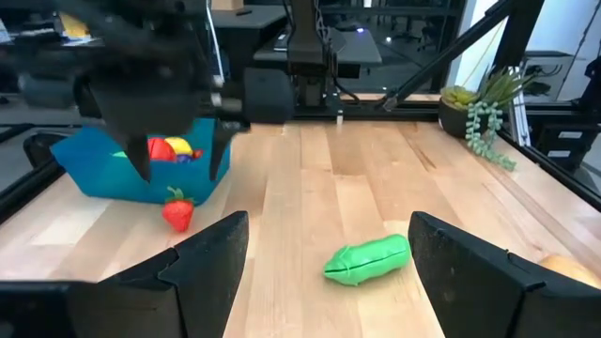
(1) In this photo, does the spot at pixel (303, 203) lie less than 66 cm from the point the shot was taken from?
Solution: yes
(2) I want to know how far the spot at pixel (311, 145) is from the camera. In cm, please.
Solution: 51.2
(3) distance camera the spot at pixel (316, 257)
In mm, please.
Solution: 302
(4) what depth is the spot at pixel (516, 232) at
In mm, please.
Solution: 339
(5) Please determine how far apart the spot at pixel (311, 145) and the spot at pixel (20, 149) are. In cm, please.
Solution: 255.1
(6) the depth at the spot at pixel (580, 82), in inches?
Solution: 117.3
